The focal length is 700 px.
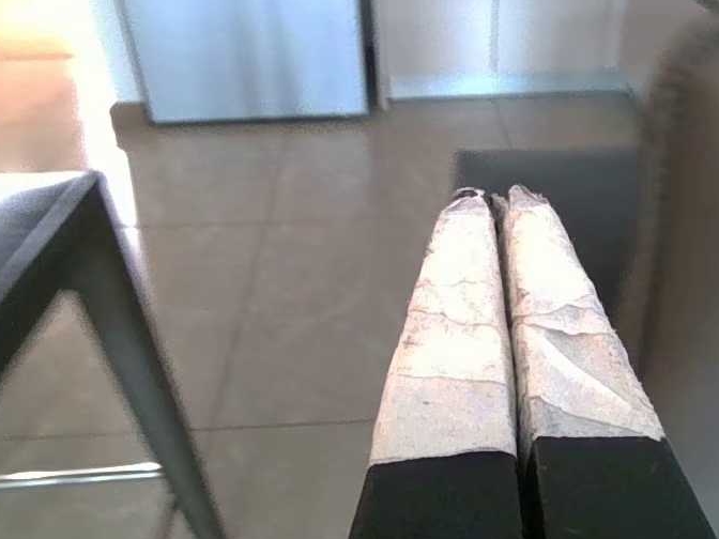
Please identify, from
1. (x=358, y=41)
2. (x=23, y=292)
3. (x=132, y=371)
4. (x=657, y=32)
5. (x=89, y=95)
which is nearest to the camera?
(x=23, y=292)

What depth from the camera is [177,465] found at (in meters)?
0.83

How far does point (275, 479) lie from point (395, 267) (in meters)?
0.57

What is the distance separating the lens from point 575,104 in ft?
6.96

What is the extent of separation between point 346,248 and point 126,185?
65.6cm

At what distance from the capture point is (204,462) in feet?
3.64

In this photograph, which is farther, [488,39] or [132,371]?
[488,39]

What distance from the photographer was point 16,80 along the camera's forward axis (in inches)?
98.28

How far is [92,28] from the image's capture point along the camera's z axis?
6.498ft

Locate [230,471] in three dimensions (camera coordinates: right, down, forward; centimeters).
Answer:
(-19.1, 30.7, 109.0)

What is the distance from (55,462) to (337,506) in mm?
450

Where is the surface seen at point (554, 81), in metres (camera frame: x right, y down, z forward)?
(0.613, -0.585, 2.101)

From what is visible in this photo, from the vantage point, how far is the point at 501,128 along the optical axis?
2.02m

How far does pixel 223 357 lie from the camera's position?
1.30 m

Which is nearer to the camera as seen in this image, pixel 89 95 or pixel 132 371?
pixel 132 371

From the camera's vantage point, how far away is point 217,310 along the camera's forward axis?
4.652 feet

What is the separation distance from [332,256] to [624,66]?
1075 mm

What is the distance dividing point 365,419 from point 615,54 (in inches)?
56.53

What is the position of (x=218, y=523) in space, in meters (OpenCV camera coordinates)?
(-0.177, 0.328, 0.927)

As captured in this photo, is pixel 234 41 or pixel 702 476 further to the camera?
pixel 234 41

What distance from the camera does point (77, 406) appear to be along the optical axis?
122.2cm

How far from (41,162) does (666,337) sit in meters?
2.06

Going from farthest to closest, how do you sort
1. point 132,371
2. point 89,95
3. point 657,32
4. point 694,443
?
point 89,95, point 657,32, point 132,371, point 694,443
